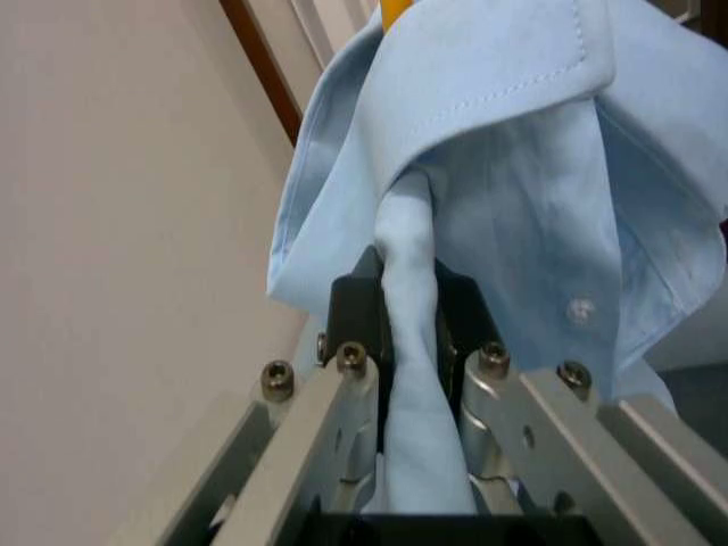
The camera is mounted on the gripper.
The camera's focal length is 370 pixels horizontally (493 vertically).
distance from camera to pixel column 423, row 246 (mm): 123
